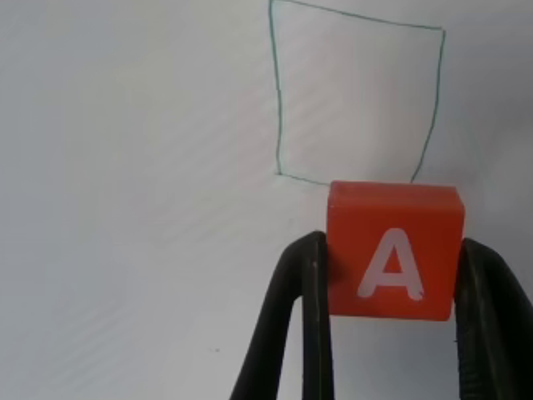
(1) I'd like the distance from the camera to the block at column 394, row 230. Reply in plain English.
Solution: Relative to the camera, the block at column 394, row 230 sits at a depth of 11 centimeters.
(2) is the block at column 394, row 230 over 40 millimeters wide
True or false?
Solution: false
